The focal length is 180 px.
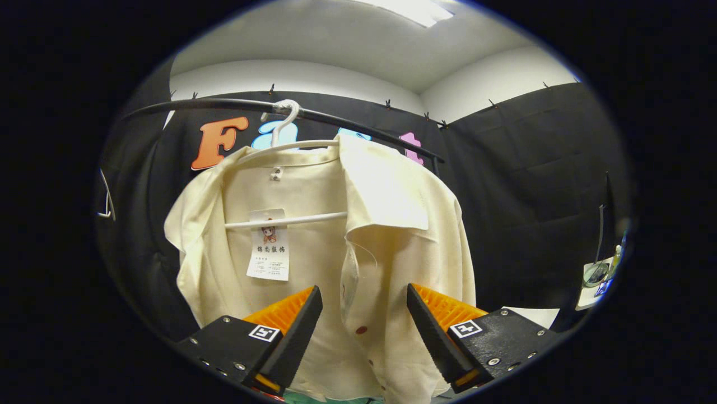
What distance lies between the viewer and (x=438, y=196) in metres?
0.18

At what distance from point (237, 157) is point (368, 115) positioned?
1055 millimetres

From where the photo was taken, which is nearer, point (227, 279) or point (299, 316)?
point (299, 316)

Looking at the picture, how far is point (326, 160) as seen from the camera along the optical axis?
227 mm

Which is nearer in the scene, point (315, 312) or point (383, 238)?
point (315, 312)

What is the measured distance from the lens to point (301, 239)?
0.21 metres

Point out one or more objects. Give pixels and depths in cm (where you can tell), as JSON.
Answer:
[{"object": "cream shirt", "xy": [336, 247], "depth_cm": 21.1}, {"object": "white hanger", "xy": [283, 147]}, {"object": "round dish", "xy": [596, 275]}, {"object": "white sheet", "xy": [526, 314]}]

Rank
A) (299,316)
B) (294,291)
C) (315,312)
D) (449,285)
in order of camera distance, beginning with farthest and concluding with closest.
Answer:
1. (294,291)
2. (449,285)
3. (315,312)
4. (299,316)

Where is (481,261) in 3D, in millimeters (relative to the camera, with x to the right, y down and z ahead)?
(894, 460, 1037)

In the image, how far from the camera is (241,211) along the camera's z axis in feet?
0.70

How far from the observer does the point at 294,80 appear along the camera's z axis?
133.7 centimetres

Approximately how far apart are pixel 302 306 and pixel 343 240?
0.369 feet

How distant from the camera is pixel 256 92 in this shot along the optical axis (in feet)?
2.53

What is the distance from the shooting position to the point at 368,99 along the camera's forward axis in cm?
167.9

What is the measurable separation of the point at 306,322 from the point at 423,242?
129 millimetres

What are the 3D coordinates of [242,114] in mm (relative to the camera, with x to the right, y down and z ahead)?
(-658, -586, 722)

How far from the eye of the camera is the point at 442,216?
17.6cm

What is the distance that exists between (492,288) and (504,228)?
50.7 centimetres
